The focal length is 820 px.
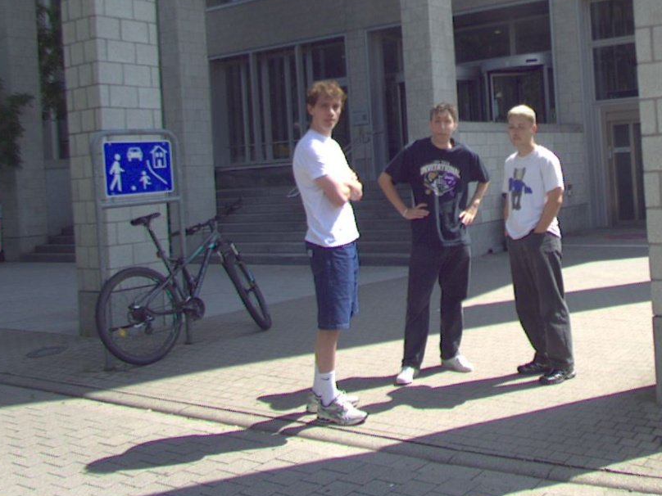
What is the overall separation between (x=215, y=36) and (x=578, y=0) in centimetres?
1038

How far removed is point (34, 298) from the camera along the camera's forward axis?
11523 mm

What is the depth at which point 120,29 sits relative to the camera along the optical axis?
7.57 m

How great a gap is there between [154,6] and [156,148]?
1719mm

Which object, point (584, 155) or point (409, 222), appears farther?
point (584, 155)

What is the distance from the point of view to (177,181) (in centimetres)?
695

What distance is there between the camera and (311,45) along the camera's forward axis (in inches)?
801

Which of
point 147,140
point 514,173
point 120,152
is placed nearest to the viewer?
point 514,173

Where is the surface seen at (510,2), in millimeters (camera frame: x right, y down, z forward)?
(3712, -4964, 16362)

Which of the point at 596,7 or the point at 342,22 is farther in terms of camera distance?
the point at 342,22

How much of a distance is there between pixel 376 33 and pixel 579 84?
5472mm

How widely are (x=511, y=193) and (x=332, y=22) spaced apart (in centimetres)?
1496

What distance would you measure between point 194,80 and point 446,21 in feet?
17.8

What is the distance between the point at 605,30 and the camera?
51.5ft

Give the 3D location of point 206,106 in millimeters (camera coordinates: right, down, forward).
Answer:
(-2251, -2548, 15392)

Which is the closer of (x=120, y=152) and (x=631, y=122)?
(x=120, y=152)

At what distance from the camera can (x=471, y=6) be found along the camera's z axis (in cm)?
1691

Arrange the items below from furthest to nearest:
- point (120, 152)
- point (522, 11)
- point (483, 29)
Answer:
point (483, 29) > point (522, 11) > point (120, 152)

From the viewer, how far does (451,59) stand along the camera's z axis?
11.8 m

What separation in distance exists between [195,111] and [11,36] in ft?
18.9

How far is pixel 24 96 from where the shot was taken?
18.5m

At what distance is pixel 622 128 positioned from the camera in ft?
51.8

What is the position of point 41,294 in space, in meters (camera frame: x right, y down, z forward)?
(-3.89, 0.57, 12.06)
